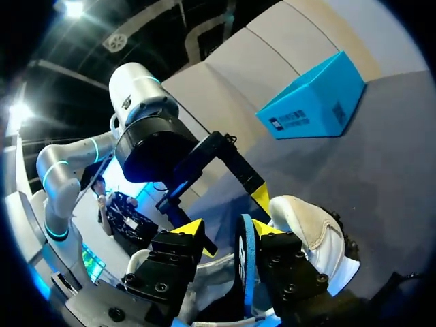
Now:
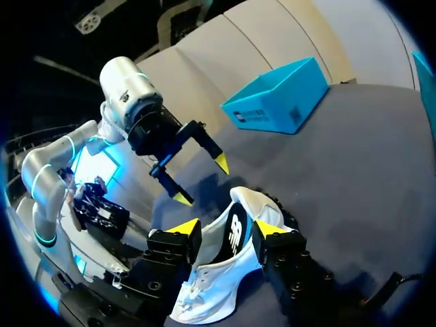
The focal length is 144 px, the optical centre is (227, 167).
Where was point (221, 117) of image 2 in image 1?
[256, 130]
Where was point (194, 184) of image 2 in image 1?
[226, 200]
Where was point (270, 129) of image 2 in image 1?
[312, 134]
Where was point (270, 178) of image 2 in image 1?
[318, 192]
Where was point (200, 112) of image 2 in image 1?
[234, 128]
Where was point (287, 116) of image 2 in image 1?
[330, 113]
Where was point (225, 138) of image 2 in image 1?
[262, 153]
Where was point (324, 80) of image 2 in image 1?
[359, 76]
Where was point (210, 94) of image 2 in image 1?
[243, 108]
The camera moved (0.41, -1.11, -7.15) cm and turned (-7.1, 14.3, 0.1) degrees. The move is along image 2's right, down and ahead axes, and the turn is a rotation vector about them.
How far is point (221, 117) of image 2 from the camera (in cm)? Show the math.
Match in image 1: (256, 130)
Lens distortion: small
Without the rotation = (256, 130) rotated by (7.1, -14.3, -0.1) degrees = (220, 111)
Shift in y = 111 - 117 = -6 px, too small to triangulate
Depth ~ 176.1 cm
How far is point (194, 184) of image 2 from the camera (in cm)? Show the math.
Match in image 1: (226, 200)
Lens distortion: small
Without the rotation = (226, 200) rotated by (7.1, -14.3, -0.1) degrees = (190, 182)
Shift in x = 190 - 194 = -4 px, too small to triangulate
Depth ~ 58.6 cm
